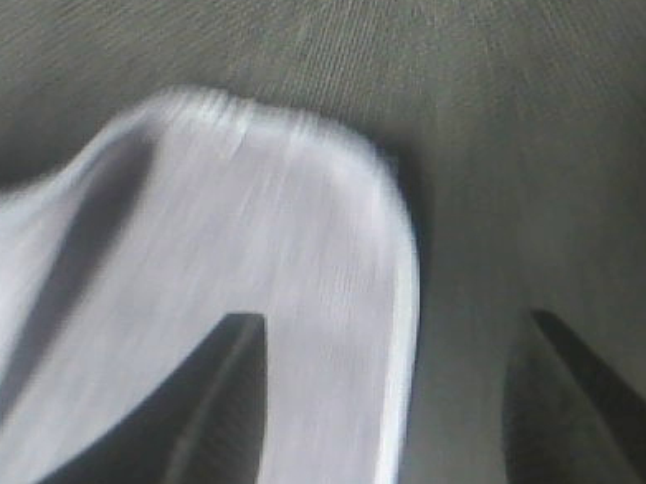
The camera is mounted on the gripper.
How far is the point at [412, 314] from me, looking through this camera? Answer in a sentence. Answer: In camera coordinates, the point at [412, 314] has a depth of 0.198m.
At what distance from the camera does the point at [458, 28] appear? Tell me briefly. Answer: The point at [458, 28] appears at a camera distance of 0.194m.
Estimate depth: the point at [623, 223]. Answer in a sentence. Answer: The distance between the camera and the point at [623, 223] comes out to 0.194m.
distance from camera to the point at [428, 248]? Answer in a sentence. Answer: Looking through the camera, the point at [428, 248] is about 0.197m away.
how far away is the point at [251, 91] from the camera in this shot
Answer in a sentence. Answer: The range from the camera to the point at [251, 91] is 0.199m.
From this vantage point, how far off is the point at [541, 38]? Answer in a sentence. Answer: The camera sees the point at [541, 38] at a depth of 0.193m.
